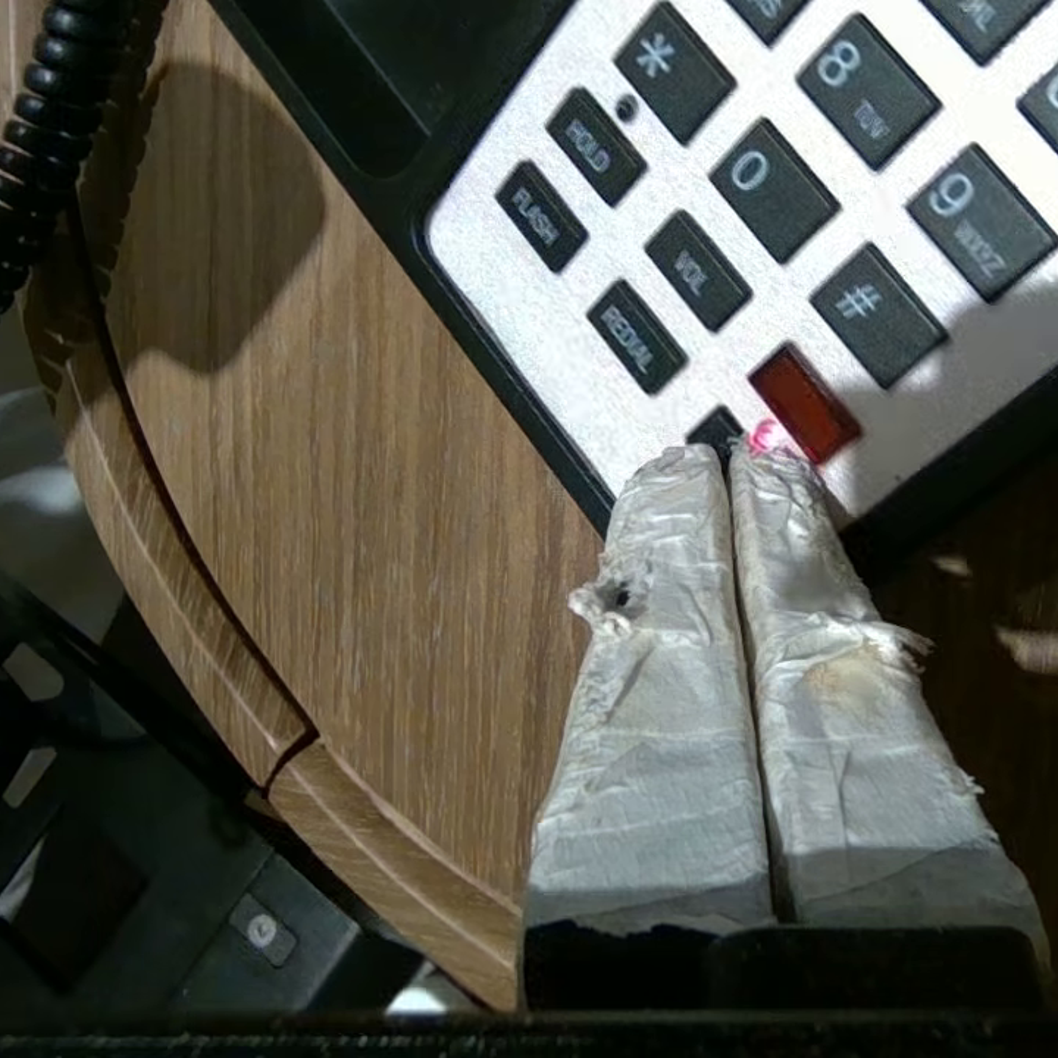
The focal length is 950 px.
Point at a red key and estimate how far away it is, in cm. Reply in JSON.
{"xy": [803, 403], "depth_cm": 12.1}
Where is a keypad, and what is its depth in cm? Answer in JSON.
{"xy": [875, 190], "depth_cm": 11.1}
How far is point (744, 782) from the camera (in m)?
0.076
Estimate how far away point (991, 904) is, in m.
0.069
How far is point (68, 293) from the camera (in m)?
0.223
